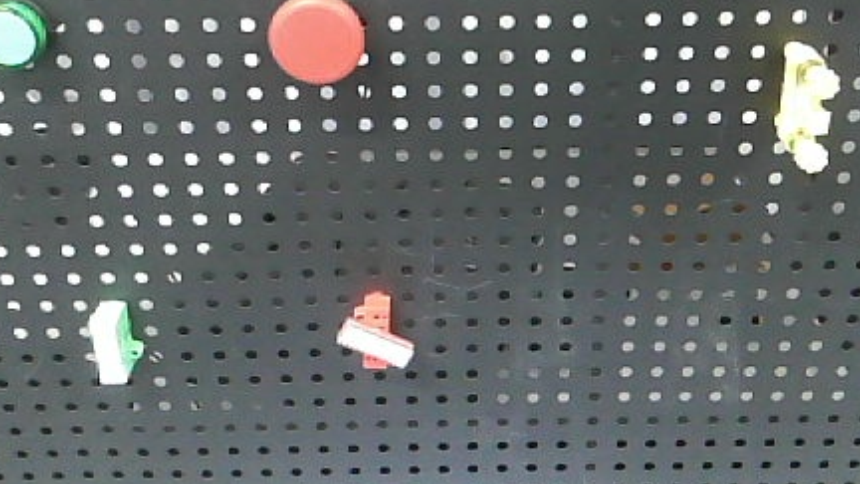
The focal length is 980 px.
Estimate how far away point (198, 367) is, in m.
0.496
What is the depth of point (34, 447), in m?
0.520
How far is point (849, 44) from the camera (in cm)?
43.3
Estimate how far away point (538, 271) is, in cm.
47.7
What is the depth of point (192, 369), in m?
0.497
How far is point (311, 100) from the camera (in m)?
0.433
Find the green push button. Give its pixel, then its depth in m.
(12, 34), 0.405 m
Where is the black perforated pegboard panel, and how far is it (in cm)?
(285, 134), 43.9 cm
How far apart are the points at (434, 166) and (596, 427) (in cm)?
17.4
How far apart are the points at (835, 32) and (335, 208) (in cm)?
23.8
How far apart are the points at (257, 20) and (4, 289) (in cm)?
19.3
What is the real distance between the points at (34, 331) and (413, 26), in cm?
24.7
